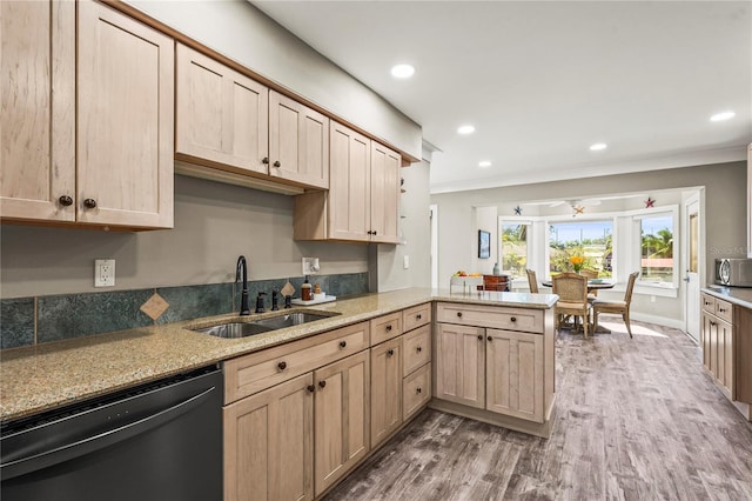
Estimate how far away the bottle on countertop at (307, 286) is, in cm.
252.9
